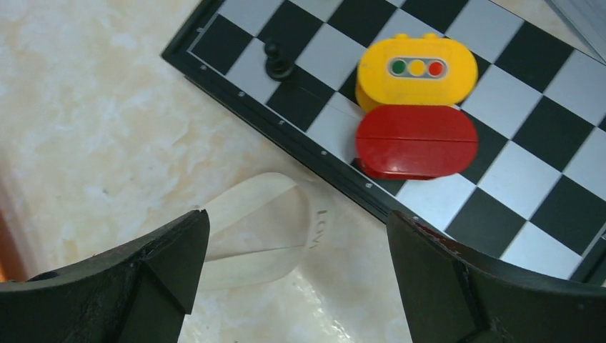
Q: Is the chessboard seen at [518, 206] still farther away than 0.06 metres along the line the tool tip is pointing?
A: No
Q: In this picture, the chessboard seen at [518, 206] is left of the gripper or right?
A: Should be right.
